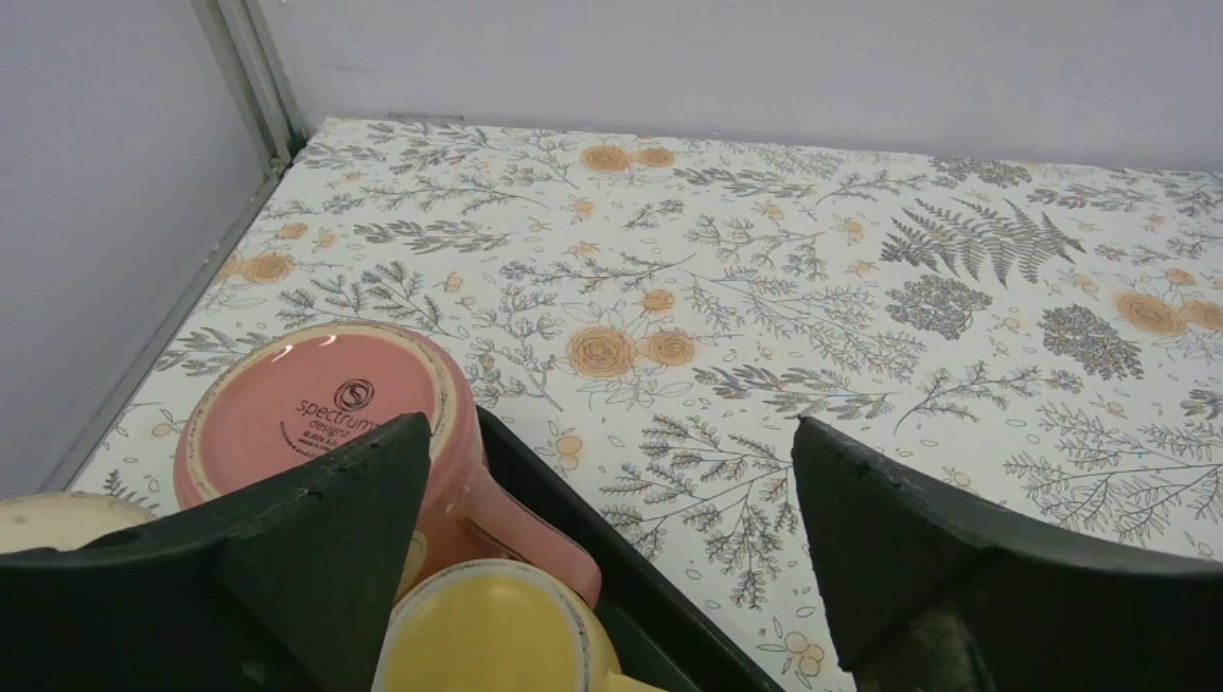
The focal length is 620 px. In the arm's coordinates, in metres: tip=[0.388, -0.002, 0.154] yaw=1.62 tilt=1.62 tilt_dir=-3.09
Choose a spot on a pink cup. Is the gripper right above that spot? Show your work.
Pink cup: at (342, 375)
Where the gripper would land: (597, 587)
Offset right in the picture ≈ -0.081 m
Offset up in the picture ≈ 0.036 m
Picture right, in the arm's axes = (cos(yaw), sin(yaw)) = (cos(1.62), sin(1.62)) = (-0.049, 0.999)
Picture up, in the arm's axes = (-sin(yaw), cos(yaw)) = (-0.999, -0.049)
Move = offset right × picture right + offset up × picture up = -0.081 × (-0.049, 0.999) + 0.036 × (-0.999, -0.049) = (-0.032, -0.083) m
Target = tip + move = (0.388, -0.002) + (-0.032, -0.083) = (0.356, -0.085) m
Distance to move = √((-0.032)² + (-0.083)²) = 0.089 m
Lined up (within 0.02 m)? 0.089 ≥ 0.02, so no
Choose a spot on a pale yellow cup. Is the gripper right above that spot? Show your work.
Pale yellow cup: at (495, 630)
Where the gripper would land: (597, 587)
Offset right in the picture ≈ -0.026 m
Offset up in the picture ≈ -0.034 m
Picture right, in the arm's axes = (cos(yaw), sin(yaw)) = (cos(1.62), sin(1.62)) = (-0.049, 0.999)
Picture up, in the arm's axes = (-sin(yaw), cos(yaw)) = (-0.999, -0.049)
Move = offset right × picture right + offset up × picture up = -0.026 × (-0.049, 0.999) + (-0.034) × (-0.999, -0.049) = (0.035, -0.024) m
Target = tip + move = (0.388, -0.002) + (0.035, -0.024) = (0.423, -0.026) m
Distance to move = √(0.035² + (-0.024)²) = 0.042 m
Lined up (within 0.02 m)? 0.042 ≥ 0.02, so no
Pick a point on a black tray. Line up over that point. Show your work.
Black tray: at (677, 652)
Where the gripper would land: (597, 587)
Offset right in the picture ≈ 0.034 m
Offset up in the picture ≈ -0.008 m
Picture right, in the arm's axes = (cos(yaw), sin(yaw)) = (cos(1.62), sin(1.62)) = (-0.049, 0.999)
Picture up, in the arm's axes = (-sin(yaw), cos(yaw)) = (-0.999, -0.049)
Move = offset right × picture right + offset up × picture up = 0.034 × (-0.049, 0.999) + (-0.008) × (-0.999, -0.049) = (0.006, 0.034) m
Target = tip + move = (0.388, -0.002) + (0.006, 0.034) = (0.394, 0.032) m
Distance to move = √(0.006² + 0.034²) = 0.035 m
Lined up before the move (within 0.02 m)? 0.035 ≥ 0.02, so no
